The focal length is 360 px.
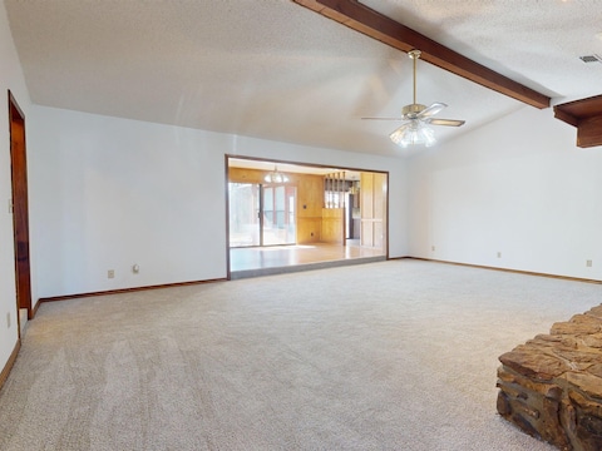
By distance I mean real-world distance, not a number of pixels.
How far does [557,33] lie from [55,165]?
20.0ft

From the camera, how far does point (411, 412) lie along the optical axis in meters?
1.99

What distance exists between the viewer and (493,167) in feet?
21.6

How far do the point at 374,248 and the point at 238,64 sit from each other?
21.4 feet

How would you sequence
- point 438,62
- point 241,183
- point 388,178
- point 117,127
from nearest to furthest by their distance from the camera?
point 438,62 → point 117,127 → point 388,178 → point 241,183

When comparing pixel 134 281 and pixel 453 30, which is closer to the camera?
pixel 453 30

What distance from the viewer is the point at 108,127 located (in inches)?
208

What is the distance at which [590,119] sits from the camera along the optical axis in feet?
9.11

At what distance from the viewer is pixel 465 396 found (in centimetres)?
213

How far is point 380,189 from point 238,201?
16.5ft

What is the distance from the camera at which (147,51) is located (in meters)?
3.87

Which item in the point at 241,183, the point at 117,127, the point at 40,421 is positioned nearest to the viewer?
the point at 40,421

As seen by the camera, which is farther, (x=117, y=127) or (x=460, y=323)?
(x=117, y=127)

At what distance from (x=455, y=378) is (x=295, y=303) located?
2414mm

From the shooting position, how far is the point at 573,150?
540cm

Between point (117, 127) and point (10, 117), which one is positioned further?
point (117, 127)

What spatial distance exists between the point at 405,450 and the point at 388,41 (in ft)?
11.8

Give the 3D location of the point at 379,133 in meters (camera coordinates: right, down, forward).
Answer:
(1.50, -1.75, 6.66)

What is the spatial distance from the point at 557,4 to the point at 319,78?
266cm

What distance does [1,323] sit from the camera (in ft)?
8.98

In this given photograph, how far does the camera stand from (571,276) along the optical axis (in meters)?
5.50

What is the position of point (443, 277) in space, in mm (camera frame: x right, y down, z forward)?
(2453, 894, 5917)

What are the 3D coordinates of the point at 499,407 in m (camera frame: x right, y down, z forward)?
(1.12, 1.02, 1.90)
